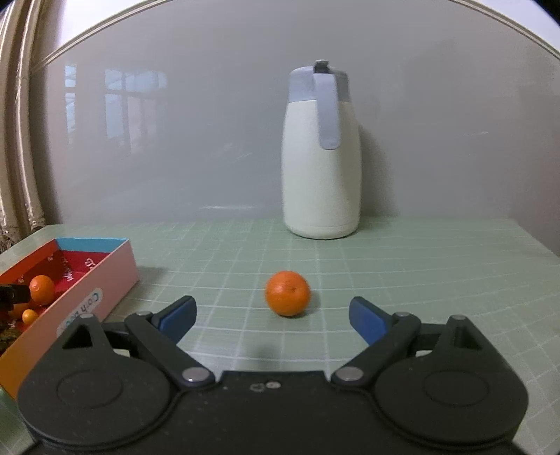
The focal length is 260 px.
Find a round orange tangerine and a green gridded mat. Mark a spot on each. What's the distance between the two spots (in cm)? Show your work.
Round orange tangerine: pixel (287, 293), depth ≈ 23.1 cm
Green gridded mat: pixel (420, 280), depth ≈ 28.1 cm
Difference across the image ≈ 16.6 cm
Depth difference = 28.1 − 23.1 = 5.0 cm
Total distance = √(difference across the image² + depth difference²) = √(16.6² + 5.0²) = 17.3 cm
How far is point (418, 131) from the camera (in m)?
0.433
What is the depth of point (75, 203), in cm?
58.3
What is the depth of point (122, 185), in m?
0.547
